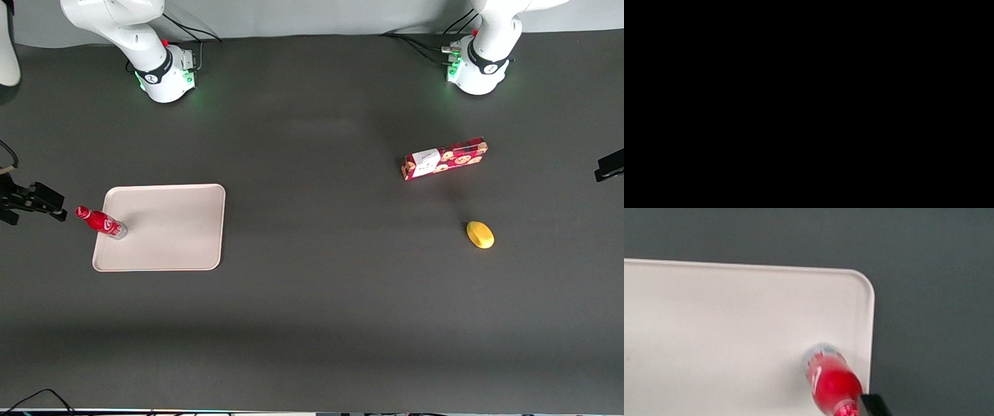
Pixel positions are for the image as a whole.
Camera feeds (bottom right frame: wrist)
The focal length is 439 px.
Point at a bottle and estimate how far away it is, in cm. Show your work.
Location: (834, 388)
Opposite edges: (818, 406), (856, 378)
Span in the image = sqrt((856 - 818)^2 + (406 - 378)^2) = 47 px
Actual span ≈ 4.7 cm
Depth = focal length * actual span / span in the image = 439 * 4.7 / 47 = 43.9 cm
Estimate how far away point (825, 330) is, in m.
0.547
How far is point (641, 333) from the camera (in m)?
0.545
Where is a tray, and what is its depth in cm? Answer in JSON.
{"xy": [703, 354], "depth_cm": 54.6}
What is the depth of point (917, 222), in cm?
54.4
